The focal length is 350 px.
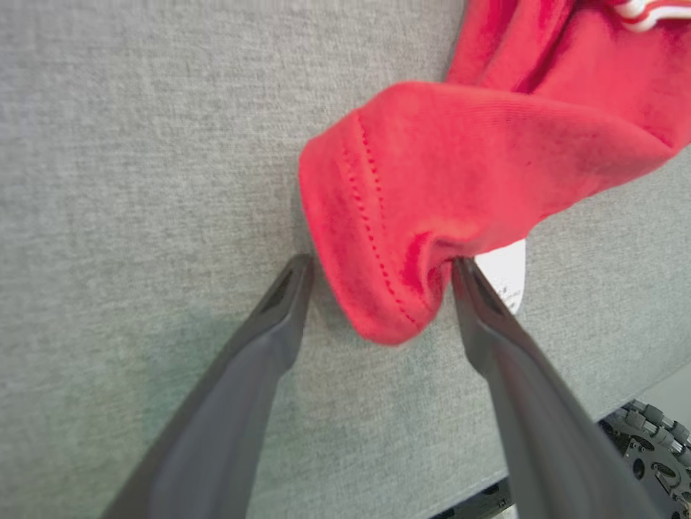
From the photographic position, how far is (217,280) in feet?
0.322

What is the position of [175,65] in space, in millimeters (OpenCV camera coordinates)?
(-47, -54, 98)

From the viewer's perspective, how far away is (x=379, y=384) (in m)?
0.114

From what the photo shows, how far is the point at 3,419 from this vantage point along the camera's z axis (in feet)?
0.270

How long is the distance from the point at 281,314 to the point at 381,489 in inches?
3.03

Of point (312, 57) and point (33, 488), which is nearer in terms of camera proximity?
point (33, 488)

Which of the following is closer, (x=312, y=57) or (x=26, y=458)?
(x=26, y=458)

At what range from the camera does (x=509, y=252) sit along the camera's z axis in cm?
11.8

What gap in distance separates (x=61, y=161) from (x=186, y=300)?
4.5 cm

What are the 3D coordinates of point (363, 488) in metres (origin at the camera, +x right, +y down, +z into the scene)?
(0.006, 0.074, 0.115)

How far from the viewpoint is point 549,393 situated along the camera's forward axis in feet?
0.206

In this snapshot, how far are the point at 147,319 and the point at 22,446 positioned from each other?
3.9 centimetres

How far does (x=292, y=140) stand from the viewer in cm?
10.7

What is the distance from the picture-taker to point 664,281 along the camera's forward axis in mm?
173

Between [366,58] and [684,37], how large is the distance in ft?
0.507

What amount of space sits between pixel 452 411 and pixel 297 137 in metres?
0.108

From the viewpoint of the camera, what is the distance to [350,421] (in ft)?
0.366

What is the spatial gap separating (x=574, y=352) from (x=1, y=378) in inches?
7.57

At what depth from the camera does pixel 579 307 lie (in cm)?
14.7

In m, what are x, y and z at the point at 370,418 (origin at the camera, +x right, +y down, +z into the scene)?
(0.008, 0.051, 0.114)
